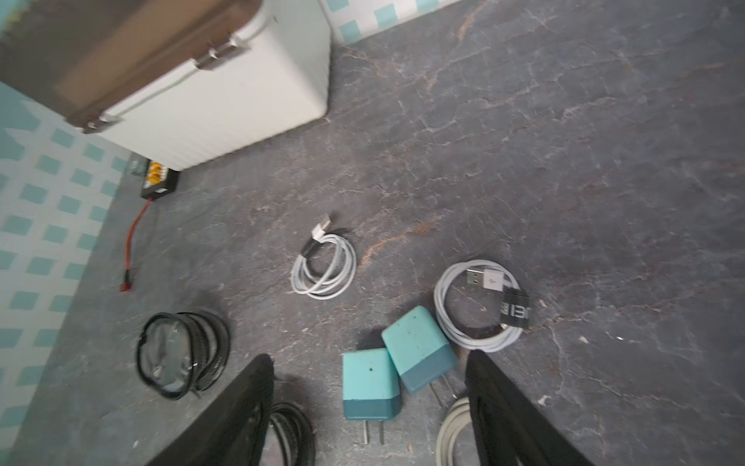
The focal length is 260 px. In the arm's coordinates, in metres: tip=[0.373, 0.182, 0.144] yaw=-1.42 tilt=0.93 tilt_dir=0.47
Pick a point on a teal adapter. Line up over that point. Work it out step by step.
Teal adapter: at (417, 345)
Where the gripper would land: (427, 361)
Offset right in the picture ≈ -0.007 m
Offset up in the picture ≈ 0.010 m
Picture right, in the arm's axes = (cos(yaw), sin(yaw)) = (cos(-1.42), sin(-1.42)) = (0.150, -0.989)
Picture up, in the arm's axes = (-sin(yaw), cos(yaw)) = (0.989, 0.150)
Move = offset right · picture right + offset up · picture up = -0.007 · (0.150, -0.989) + 0.010 · (0.989, 0.150) = (0.009, 0.008) m
Target = tip + move = (0.373, 0.182) + (0.009, 0.008) = (0.382, 0.190) m
Length of the move = √(0.009² + 0.008²) = 0.012 m
Already lined up (within 0.02 m)? 0.012 < 0.02, so yes
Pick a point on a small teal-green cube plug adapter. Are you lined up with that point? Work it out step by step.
Small teal-green cube plug adapter: at (371, 387)
Where the gripper would land: (427, 361)
Offset right in the picture ≈ -0.045 m
Offset up in the picture ≈ -0.018 m
Picture right, in the arm's axes = (cos(yaw), sin(yaw)) = (cos(-1.42), sin(-1.42)) = (0.150, -0.989)
Picture up, in the arm's axes = (-sin(yaw), cos(yaw)) = (0.989, 0.150)
Move = offset right · picture right + offset up · picture up = -0.045 · (0.150, -0.989) + (-0.018) · (0.989, 0.150) = (-0.025, 0.042) m
Target = tip + move = (0.373, 0.182) + (-0.025, 0.042) = (0.348, 0.224) m
Length of the move = √((-0.025)² + 0.042²) = 0.049 m
Lined up (within 0.02 m)? 0.049 ≥ 0.02, so no
